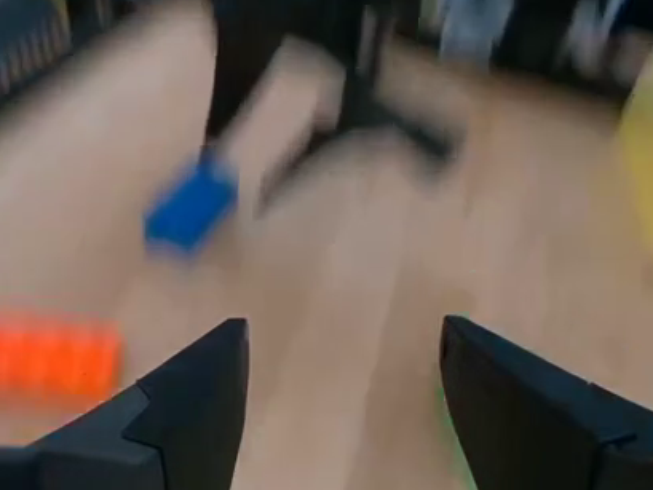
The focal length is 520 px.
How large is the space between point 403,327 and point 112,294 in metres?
0.16

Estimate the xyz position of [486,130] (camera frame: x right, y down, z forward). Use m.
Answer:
(0.134, -0.097, 0.449)

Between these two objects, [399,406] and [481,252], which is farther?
[481,252]

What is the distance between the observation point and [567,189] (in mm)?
410

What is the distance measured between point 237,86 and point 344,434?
188mm

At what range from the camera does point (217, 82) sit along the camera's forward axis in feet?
0.92

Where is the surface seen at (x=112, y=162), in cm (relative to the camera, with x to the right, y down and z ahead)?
(-14.7, -5.7, 34.6)

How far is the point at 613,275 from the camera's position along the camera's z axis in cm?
35.2

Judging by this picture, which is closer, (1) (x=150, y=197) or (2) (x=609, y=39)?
(1) (x=150, y=197)

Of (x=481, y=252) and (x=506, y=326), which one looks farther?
(x=481, y=252)

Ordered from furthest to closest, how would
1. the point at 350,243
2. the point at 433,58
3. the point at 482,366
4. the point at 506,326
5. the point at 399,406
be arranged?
the point at 433,58
the point at 350,243
the point at 506,326
the point at 399,406
the point at 482,366

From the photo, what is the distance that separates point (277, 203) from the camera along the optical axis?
34.6 centimetres

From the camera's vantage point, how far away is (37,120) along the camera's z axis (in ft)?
1.19

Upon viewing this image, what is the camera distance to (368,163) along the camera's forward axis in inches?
15.43

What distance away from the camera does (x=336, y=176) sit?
1.232 feet

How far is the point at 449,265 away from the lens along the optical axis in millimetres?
334

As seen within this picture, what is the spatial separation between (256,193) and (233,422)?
0.877 feet

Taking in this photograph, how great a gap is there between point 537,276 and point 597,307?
4.0cm

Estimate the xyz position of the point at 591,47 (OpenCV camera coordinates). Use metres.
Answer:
(0.262, -0.196, 0.531)

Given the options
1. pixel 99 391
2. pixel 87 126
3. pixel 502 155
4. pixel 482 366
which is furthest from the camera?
pixel 502 155

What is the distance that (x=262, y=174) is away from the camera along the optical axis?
1.189 ft

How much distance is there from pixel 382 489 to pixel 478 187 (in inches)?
9.43

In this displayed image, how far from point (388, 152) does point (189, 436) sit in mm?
358
